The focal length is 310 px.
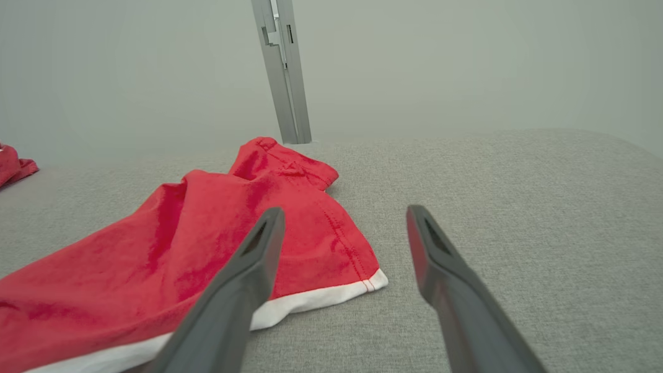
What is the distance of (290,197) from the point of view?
0.27 meters

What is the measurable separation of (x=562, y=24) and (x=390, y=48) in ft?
1.11

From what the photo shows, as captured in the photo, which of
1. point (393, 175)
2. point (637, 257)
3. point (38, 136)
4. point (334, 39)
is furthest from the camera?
point (38, 136)

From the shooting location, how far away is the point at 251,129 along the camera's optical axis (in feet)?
2.51

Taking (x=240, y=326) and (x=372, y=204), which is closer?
(x=240, y=326)

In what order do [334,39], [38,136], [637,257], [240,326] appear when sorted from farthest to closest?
[38,136] > [334,39] > [637,257] > [240,326]

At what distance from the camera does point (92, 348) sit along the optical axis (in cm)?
14.0

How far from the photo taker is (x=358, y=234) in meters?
0.24

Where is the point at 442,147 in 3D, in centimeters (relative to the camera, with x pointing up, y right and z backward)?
(5.0, 14.5, -39.7)

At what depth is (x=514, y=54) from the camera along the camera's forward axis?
62.6 cm

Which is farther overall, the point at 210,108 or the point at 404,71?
the point at 210,108

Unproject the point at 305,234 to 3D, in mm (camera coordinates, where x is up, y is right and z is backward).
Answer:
(-38, -20, -242)

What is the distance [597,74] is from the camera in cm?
63.0

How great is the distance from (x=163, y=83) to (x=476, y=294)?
2.695ft

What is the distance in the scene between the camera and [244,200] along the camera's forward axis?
24.3 centimetres

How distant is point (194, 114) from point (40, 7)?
1.276 feet

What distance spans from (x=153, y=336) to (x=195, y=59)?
679 mm

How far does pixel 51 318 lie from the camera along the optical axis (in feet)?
0.54

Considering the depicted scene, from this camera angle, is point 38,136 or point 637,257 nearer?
point 637,257

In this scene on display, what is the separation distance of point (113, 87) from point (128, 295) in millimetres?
741

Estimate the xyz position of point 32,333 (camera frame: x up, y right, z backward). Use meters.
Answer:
(-0.079, -0.160, -0.157)

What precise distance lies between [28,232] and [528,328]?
0.47 m

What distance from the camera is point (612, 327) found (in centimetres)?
17.7
